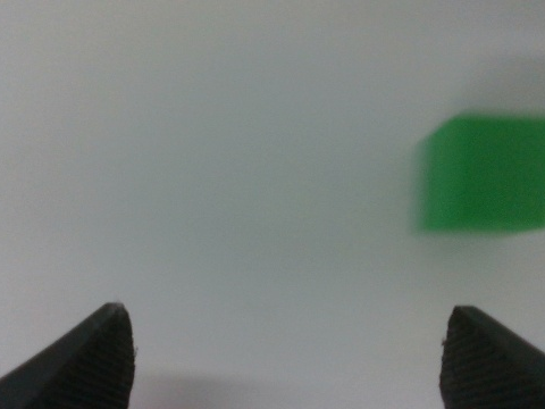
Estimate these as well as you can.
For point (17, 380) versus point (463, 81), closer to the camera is point (17, 380).
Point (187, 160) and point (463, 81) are 165 millimeters apart.
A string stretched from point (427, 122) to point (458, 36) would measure 55 millimeters.
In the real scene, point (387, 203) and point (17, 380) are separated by 235 millimeters, point to point.
